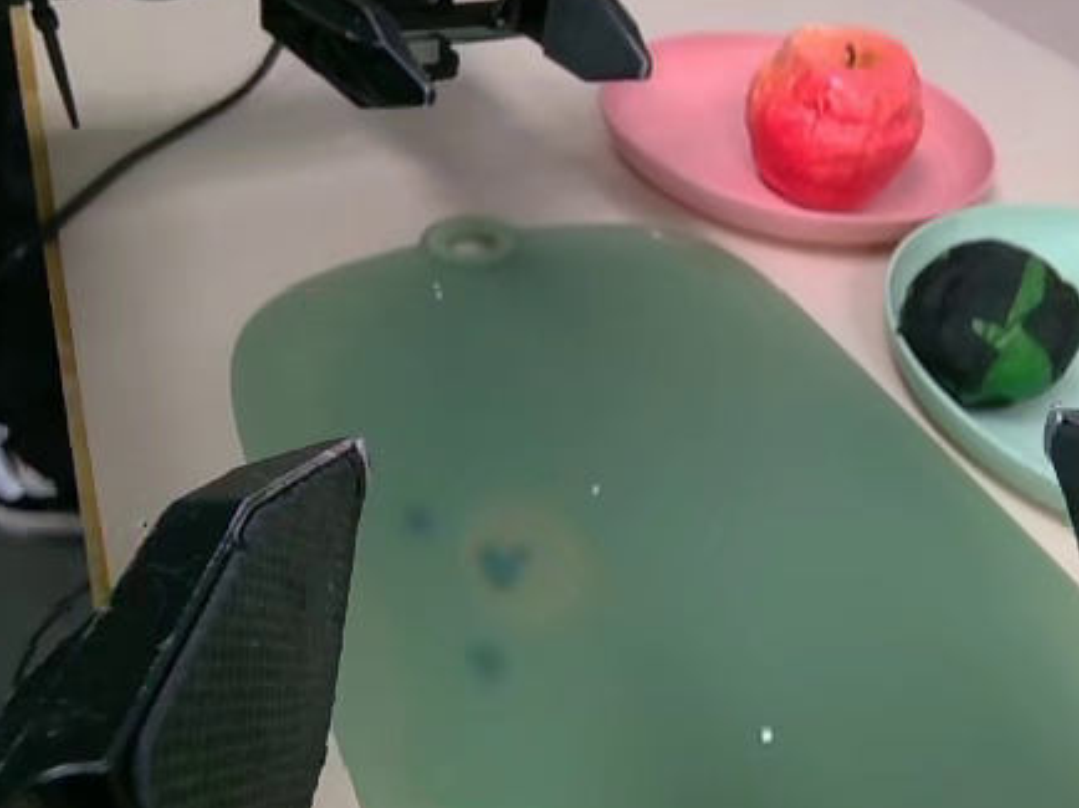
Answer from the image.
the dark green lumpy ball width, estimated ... 61 millimeters
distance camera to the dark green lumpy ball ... 322 millimeters
